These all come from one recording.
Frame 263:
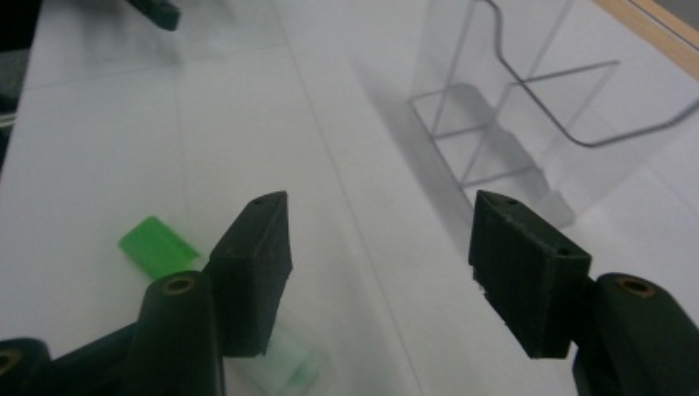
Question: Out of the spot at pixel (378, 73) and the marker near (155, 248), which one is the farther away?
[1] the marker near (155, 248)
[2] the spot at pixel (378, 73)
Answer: 2

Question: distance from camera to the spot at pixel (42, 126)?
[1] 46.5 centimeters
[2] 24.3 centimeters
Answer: 2

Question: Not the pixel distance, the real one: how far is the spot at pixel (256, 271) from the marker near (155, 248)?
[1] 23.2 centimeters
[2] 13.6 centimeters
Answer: 2

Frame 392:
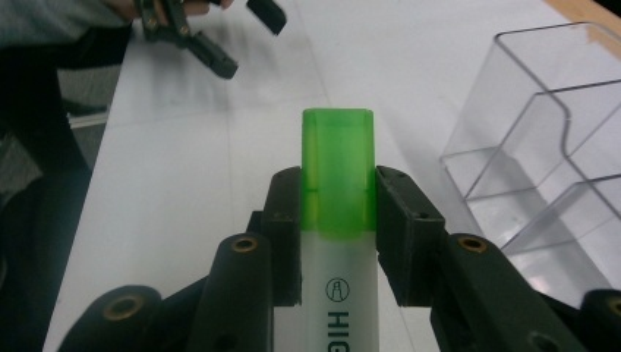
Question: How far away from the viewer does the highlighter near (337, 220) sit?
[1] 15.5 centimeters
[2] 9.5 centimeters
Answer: 2

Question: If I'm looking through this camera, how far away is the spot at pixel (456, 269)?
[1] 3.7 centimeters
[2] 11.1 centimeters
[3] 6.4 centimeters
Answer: 3

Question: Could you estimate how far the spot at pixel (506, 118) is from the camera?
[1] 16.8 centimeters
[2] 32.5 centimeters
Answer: 1

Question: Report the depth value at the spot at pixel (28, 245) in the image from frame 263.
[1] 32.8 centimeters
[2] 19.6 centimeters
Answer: 2

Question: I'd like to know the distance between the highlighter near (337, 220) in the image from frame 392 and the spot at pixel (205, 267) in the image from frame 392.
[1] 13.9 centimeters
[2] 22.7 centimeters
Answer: 1

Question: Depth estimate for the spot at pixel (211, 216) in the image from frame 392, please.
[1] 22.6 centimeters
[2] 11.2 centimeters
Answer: 1

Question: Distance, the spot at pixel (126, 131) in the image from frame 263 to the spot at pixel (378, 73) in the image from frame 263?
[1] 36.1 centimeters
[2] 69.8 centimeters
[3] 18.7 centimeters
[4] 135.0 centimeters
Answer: 3

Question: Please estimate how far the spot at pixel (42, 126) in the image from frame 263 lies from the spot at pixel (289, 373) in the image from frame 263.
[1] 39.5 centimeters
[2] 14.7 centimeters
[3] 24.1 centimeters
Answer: 3

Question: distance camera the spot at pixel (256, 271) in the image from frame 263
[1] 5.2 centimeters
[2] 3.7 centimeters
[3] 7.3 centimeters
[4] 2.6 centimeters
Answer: 3

